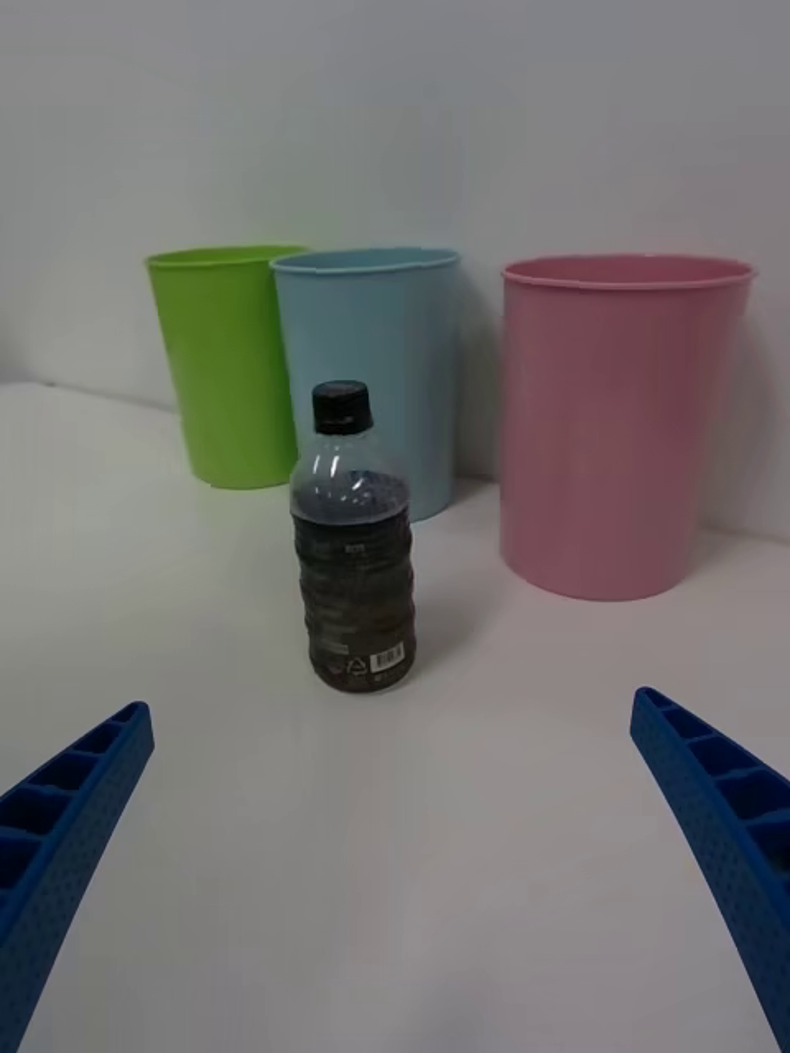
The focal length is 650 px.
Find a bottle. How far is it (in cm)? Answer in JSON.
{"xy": [353, 532], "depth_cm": 34.5}
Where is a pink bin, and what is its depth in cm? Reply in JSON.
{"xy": [609, 397], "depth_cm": 40.8}
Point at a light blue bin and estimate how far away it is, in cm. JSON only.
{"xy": [395, 323], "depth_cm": 51.0}
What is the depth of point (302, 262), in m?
0.602
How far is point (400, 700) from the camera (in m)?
0.396
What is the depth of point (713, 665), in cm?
41.0
